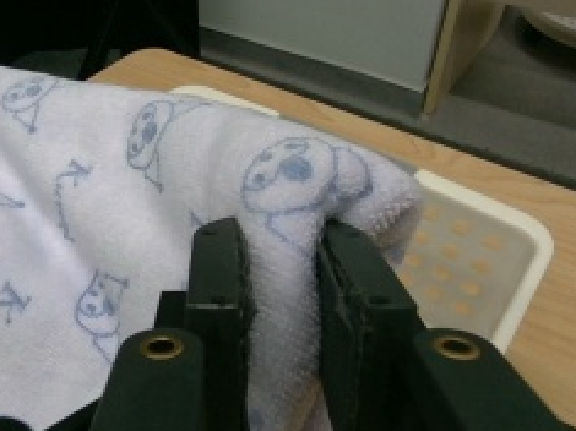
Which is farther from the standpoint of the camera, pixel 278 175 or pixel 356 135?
pixel 356 135

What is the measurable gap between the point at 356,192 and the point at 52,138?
103mm

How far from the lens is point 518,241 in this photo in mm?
236

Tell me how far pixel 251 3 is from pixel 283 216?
1.475m

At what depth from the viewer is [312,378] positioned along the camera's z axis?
92 mm

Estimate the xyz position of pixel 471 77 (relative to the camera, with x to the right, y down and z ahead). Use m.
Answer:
(0.521, -0.397, 1.603)

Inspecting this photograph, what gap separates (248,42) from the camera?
1.532 metres

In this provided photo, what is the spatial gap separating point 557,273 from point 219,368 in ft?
0.982

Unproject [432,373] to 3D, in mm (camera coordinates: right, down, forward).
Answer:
(17, 19, 66)

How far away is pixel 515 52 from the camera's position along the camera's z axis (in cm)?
170.5

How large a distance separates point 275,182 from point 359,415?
4.4cm

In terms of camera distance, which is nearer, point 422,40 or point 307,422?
point 307,422

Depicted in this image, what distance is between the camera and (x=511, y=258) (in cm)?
24.2

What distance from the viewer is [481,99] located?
4.991ft

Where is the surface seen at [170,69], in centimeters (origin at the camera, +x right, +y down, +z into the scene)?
(-10.8, -13.3, 48.1)

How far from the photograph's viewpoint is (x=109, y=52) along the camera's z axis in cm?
126.2

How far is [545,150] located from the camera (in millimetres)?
1365

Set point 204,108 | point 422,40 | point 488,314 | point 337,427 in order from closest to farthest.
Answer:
1. point 337,427
2. point 204,108
3. point 488,314
4. point 422,40

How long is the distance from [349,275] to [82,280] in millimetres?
77

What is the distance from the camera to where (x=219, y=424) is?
78mm

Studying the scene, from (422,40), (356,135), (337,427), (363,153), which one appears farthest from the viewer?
(422,40)

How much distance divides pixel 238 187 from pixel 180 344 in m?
0.045

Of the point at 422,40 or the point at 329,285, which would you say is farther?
the point at 422,40
